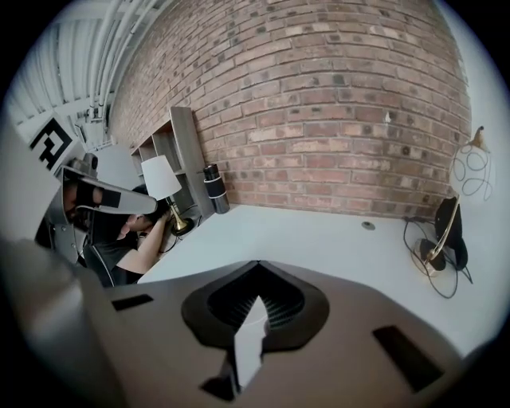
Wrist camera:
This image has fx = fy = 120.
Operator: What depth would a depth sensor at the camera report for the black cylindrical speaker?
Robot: 53.6 cm.
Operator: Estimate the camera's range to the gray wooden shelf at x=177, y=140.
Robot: 46.0 cm.
